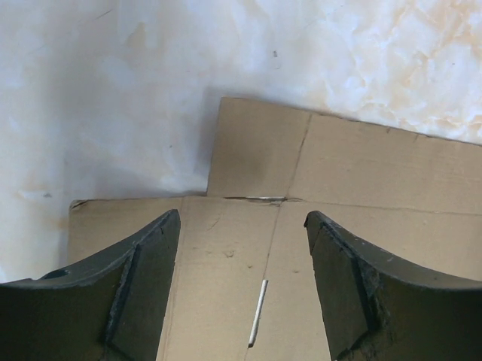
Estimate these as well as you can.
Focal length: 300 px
**How much left-right adjustment before the fingers are lined up with the cardboard at pixel 399,187?**
12cm right

**What distance along the pointing axis separates the jaws from the cardboard at pixel 399,187?**
6cm

